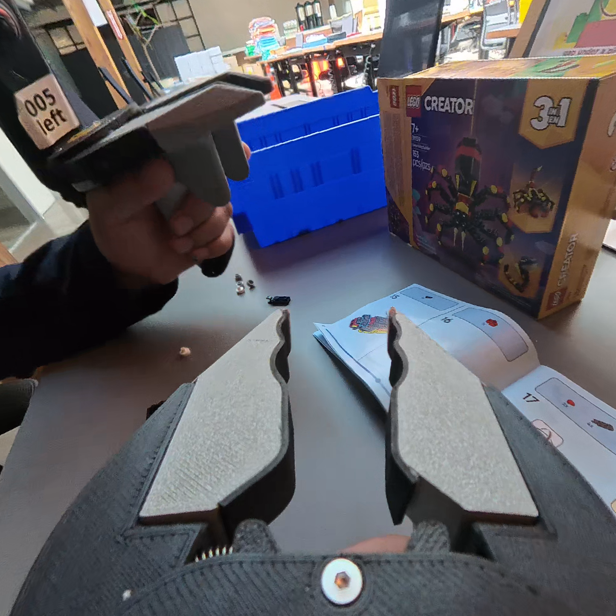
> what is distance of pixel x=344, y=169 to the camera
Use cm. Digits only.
40.1
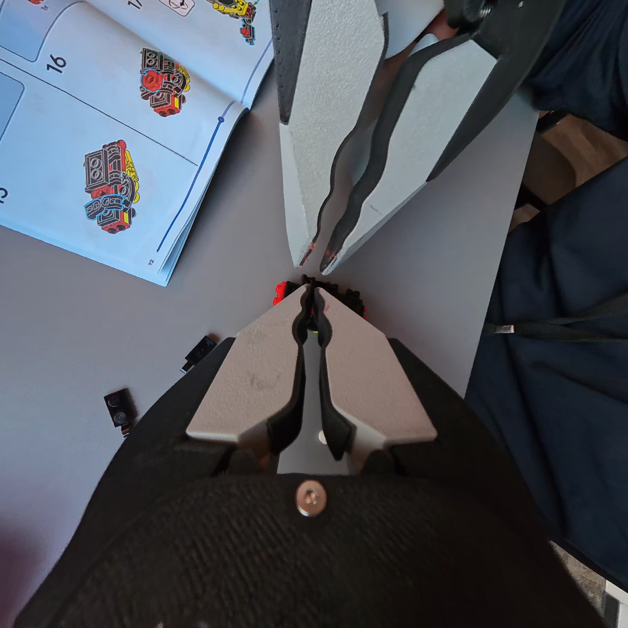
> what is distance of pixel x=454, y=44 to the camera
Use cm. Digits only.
8.6
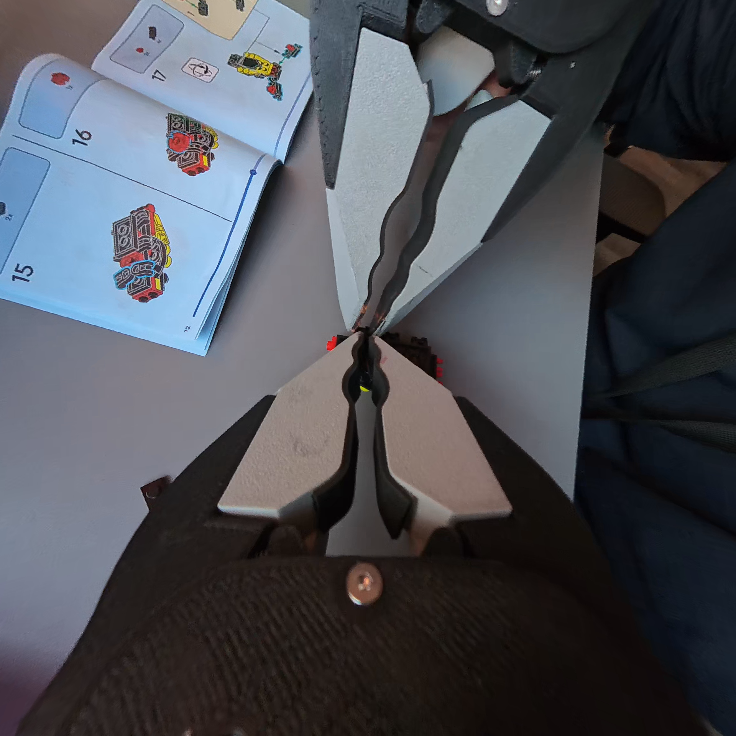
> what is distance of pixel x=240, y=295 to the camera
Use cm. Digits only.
16.1
